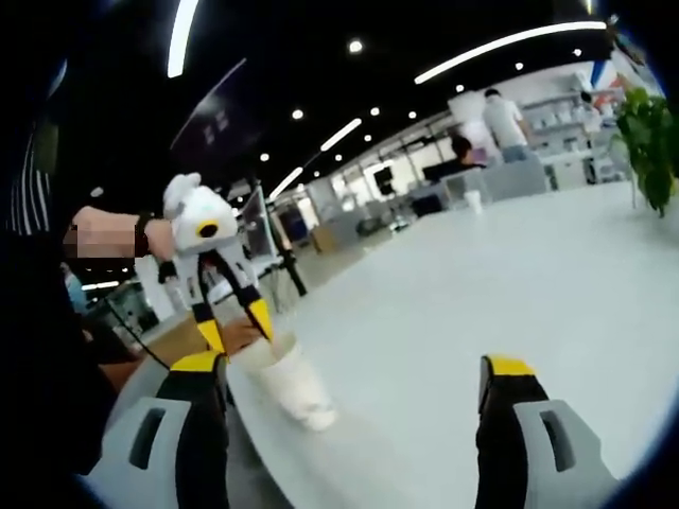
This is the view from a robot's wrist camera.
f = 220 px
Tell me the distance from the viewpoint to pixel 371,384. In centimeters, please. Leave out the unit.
26.1
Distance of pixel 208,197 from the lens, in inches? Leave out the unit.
7.8
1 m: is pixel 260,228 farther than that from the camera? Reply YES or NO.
NO
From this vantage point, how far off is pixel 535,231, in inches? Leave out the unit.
17.3
